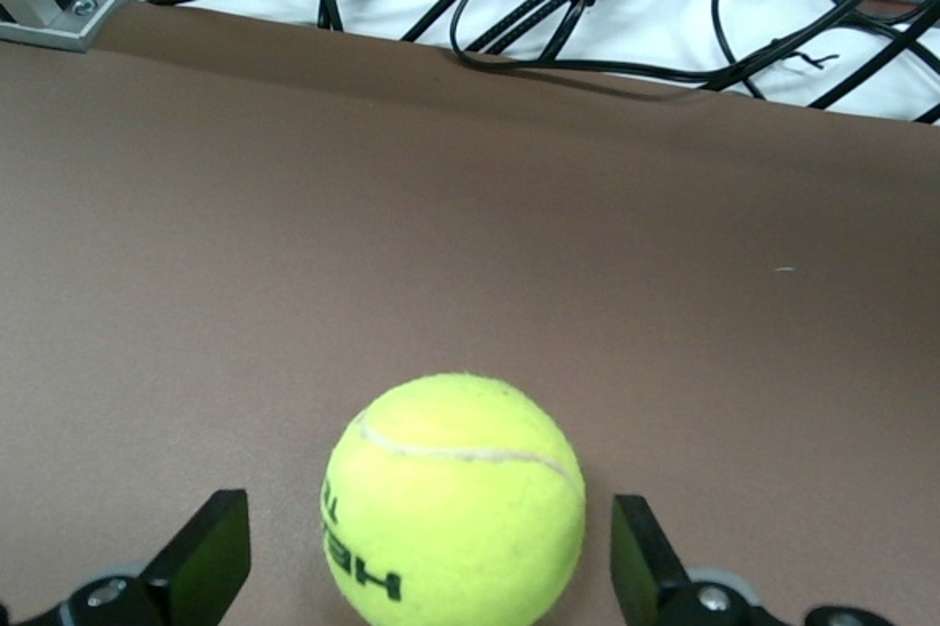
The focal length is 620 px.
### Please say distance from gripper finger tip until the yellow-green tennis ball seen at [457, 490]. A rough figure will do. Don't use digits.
four centimetres

